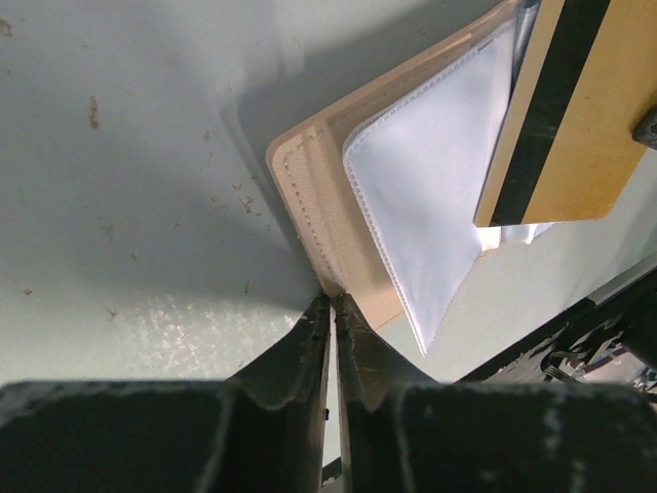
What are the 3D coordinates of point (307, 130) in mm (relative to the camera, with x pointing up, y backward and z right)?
(27, -103, -5)

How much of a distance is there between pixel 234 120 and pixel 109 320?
0.192ft

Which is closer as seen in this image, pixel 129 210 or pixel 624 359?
pixel 129 210

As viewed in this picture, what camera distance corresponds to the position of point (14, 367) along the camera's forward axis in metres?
0.103

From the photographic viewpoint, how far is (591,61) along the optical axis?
0.120 m

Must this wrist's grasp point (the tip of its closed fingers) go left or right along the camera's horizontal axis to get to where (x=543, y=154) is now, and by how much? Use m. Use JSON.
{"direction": "right", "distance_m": 0.069}

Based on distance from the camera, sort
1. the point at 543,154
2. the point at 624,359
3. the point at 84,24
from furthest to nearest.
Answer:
the point at 624,359, the point at 543,154, the point at 84,24

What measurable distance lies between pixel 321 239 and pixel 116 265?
0.174 feet

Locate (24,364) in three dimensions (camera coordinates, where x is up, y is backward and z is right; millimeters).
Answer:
(-28, -104, -72)

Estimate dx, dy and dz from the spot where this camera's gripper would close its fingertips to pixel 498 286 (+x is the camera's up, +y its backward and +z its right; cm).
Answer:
(0.0, -6.9, 8.4)

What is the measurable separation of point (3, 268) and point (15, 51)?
4.3 centimetres

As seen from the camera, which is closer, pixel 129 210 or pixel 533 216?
pixel 129 210

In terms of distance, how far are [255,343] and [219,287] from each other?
0.032 metres

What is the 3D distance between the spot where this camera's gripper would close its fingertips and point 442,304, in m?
0.055

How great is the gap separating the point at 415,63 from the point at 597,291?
286 millimetres

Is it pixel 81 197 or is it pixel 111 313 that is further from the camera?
pixel 111 313

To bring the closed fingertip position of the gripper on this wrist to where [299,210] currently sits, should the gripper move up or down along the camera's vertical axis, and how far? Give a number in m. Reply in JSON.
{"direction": "up", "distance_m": 0.029}

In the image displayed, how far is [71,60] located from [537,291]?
247 mm

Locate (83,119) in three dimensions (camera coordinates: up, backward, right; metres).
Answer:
(0.023, -0.080, -0.044)

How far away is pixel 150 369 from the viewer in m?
0.127

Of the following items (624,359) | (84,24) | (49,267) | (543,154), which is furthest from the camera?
(624,359)

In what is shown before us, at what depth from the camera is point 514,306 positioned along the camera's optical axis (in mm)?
248

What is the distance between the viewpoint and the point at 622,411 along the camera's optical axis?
0.032 metres

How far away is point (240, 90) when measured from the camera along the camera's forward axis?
0.092 metres

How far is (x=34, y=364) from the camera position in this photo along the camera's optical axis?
0.105 metres

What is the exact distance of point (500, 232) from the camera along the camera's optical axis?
0.571 feet

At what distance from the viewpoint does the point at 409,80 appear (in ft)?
0.355
